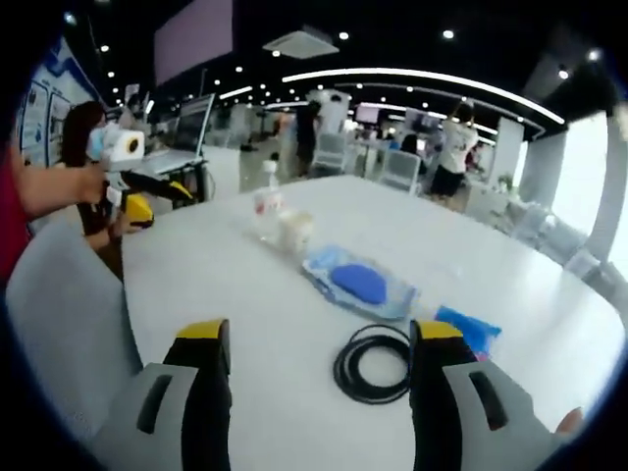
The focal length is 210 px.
From the viewpoint of this photo, the white table @ (245, 324) is 26.3 centimeters away.
The photo places the spot at pixel (229, 93) at a depth of 405.4 centimeters.
Measured point to point, the spot at pixel (384, 186) and the white table @ (245, 324) are 103.6 centimeters apart.
